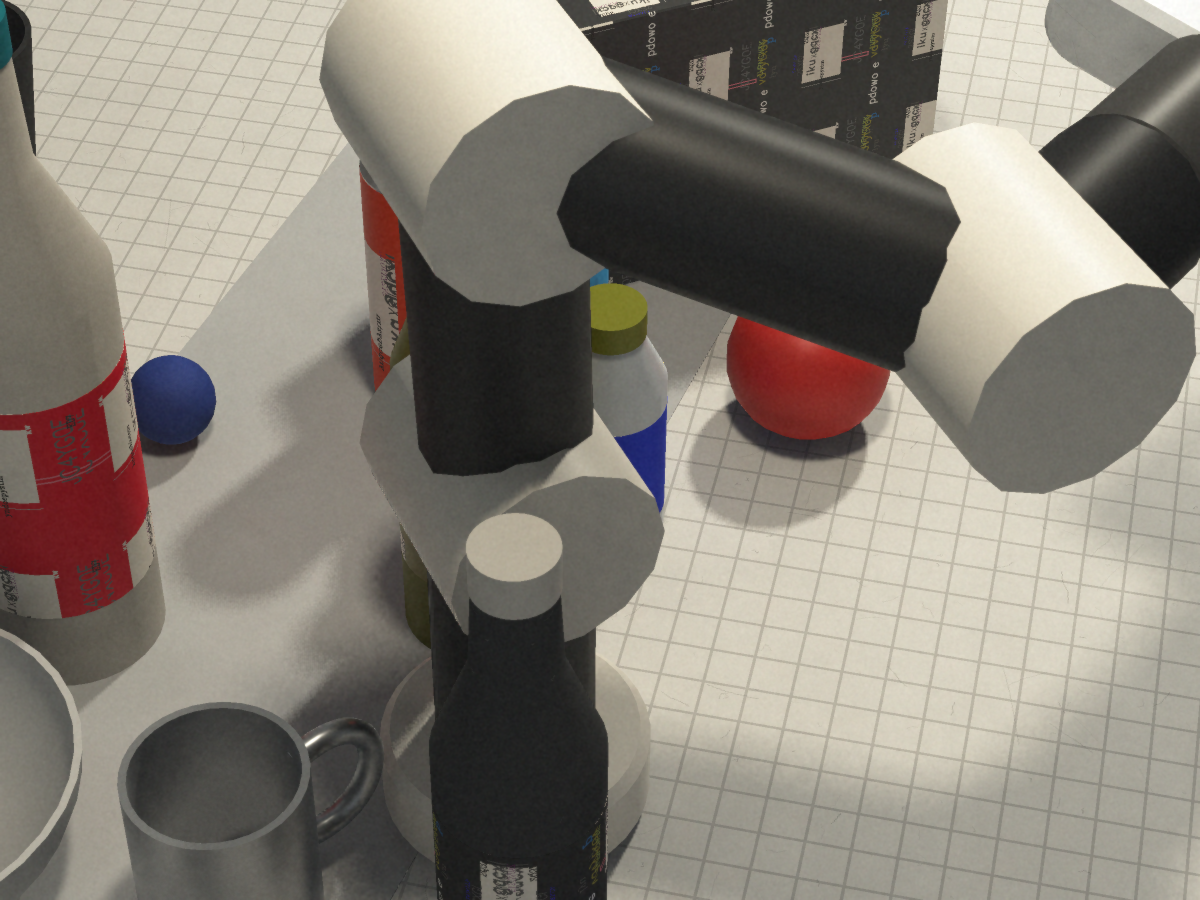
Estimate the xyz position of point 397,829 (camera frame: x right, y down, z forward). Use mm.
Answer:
(-79, 148, 1035)

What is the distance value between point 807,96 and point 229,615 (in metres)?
0.369

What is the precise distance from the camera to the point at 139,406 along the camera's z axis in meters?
1.171

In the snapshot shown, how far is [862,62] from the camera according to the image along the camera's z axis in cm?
124.7

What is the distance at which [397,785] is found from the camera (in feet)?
3.315

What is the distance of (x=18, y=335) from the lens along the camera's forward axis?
96.2 cm

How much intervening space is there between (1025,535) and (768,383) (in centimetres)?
13.0

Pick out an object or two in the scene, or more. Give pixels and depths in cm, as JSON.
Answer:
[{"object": "ball", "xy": [172, 399], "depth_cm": 116.7}]

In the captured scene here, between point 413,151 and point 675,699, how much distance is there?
363 mm

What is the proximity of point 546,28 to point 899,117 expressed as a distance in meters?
0.502

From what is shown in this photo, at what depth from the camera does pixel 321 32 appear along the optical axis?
4.707 feet

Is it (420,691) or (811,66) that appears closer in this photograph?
(420,691)

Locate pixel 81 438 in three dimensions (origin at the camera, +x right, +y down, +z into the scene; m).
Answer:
(-0.196, -0.004, 1.005)

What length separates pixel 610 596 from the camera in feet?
3.066

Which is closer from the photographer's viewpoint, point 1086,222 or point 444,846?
point 1086,222

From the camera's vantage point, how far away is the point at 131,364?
4.053 feet

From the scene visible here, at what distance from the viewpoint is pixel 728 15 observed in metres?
1.196

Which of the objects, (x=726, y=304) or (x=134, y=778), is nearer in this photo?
(x=726, y=304)
